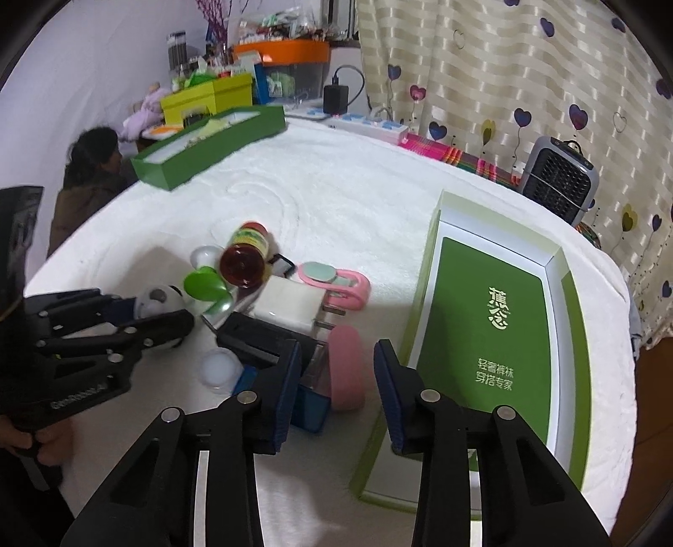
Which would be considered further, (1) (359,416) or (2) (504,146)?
(2) (504,146)

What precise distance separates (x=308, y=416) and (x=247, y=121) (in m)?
0.382

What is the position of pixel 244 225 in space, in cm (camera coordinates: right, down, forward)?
(-7.1, -4.4, 19.1)

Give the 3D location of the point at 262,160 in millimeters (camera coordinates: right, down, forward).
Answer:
(-96, -161, 308)

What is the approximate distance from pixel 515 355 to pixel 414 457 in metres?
0.106

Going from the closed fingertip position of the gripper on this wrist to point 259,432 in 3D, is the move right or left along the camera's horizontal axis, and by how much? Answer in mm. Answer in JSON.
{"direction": "left", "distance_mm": 23}

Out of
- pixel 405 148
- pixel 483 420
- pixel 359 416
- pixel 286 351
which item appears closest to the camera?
pixel 483 420

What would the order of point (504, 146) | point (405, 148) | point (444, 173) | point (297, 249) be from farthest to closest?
1. point (504, 146)
2. point (405, 148)
3. point (444, 173)
4. point (297, 249)

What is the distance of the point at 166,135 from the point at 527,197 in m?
0.821

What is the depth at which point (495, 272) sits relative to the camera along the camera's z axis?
0.200 metres

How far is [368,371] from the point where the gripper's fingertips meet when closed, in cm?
3.4

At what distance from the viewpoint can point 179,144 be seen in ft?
1.101

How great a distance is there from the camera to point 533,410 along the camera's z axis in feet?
0.407

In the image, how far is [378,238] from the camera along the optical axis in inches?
8.90

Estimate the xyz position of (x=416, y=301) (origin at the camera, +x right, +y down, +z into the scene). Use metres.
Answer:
(0.054, 0.013, 0.164)

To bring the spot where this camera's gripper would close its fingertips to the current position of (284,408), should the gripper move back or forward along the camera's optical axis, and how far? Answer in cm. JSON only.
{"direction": "back", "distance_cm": 5.5}

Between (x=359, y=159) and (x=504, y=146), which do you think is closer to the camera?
(x=359, y=159)

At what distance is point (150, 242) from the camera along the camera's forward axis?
21.3 centimetres

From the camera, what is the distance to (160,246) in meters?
0.209

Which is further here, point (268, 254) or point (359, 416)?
point (268, 254)

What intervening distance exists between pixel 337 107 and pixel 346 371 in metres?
0.493

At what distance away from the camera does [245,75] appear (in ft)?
1.630

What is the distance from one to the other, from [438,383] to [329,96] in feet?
1.684

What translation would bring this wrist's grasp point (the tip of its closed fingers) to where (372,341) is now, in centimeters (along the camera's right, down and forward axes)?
(2.3, 0.2, 3.4)

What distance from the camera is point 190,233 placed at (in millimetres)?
221

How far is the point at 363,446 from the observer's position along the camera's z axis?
12.1 centimetres

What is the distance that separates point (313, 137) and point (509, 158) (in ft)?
1.541
